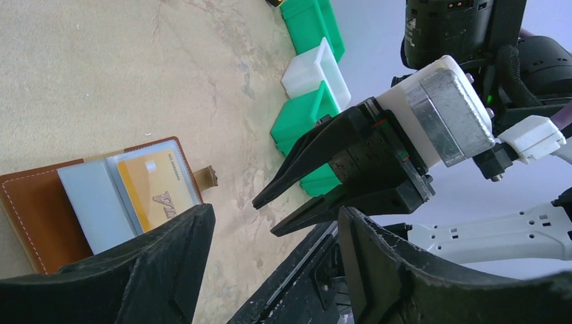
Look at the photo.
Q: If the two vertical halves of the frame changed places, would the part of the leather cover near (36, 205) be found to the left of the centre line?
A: no
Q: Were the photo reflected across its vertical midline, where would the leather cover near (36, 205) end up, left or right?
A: right
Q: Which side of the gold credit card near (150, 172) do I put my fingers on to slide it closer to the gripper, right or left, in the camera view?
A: left
